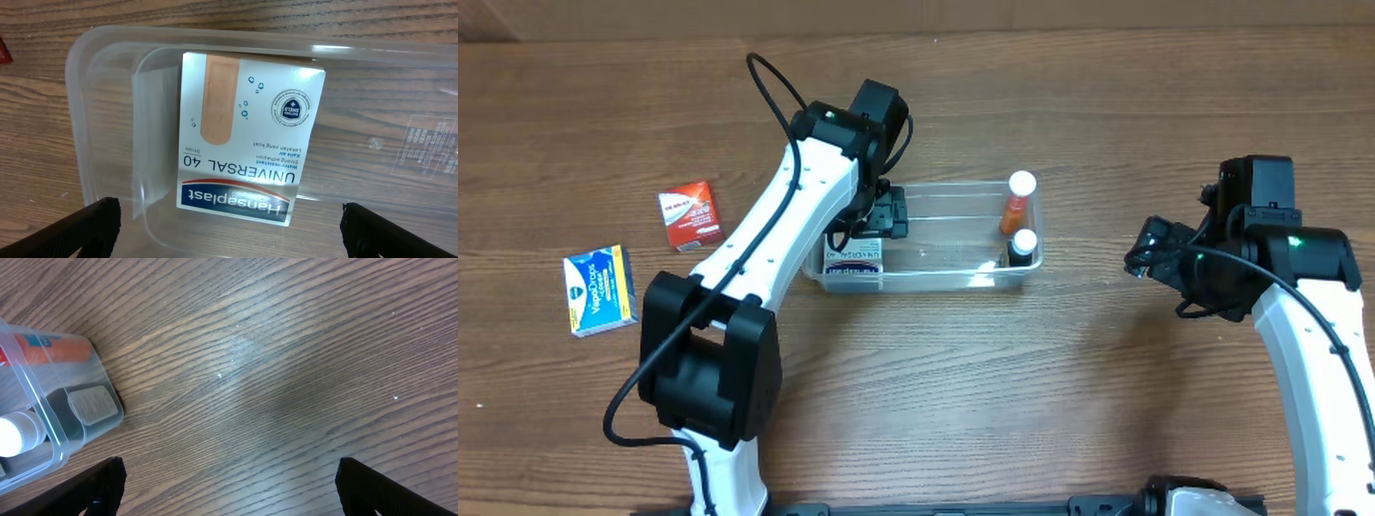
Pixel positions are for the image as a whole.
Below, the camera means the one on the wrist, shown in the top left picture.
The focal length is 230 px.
Is the point at [11, 75] or is the point at [135, 226] the farther one from the camera?
a: the point at [135, 226]
b: the point at [11, 75]
a: the point at [135, 226]
What depth would a depth sensor at the camera report for the point at [99, 42]?
a: 11.1 centimetres
b: 17.3 centimetres
c: 7.1 centimetres
b: 17.3 centimetres
How far from the camera would you say the container @ [93, 129] is?
a: 40.3 centimetres
b: 20.0 centimetres
b: 20.0 centimetres
What is the depth value of the point at [153, 104]?
a: 45.6 centimetres
b: 28.7 centimetres
c: 18.1 centimetres
c: 18.1 centimetres
The point at [70, 206]: how much farther than the point at [223, 70]?
a: 10.5 centimetres
b: 7.2 centimetres
a: 10.5 centimetres
The point at [413, 94] is less than 8 centimetres from camera, true?
a: No
b: Yes
a: No
